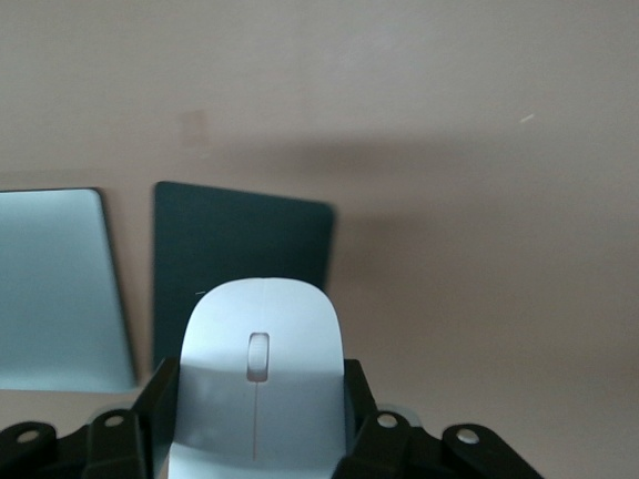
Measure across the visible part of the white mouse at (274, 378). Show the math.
True size ≈ 5.3 cm
Endpoints: (180, 378), (342, 378)
Apparent size = 342 - 180 = 162 px
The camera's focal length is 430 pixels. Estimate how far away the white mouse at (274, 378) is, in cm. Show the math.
Distance from the camera = focal length × true size / apparent size = 430 × 5.3 / 162 = 14.1 cm
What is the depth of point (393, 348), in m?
0.39
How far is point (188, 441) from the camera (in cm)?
13.2
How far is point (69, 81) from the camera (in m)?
0.36
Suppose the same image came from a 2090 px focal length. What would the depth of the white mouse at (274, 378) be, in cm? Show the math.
Distance from the camera = focal length × true size / apparent size = 2090 × 5.3 / 162 = 68.4 cm
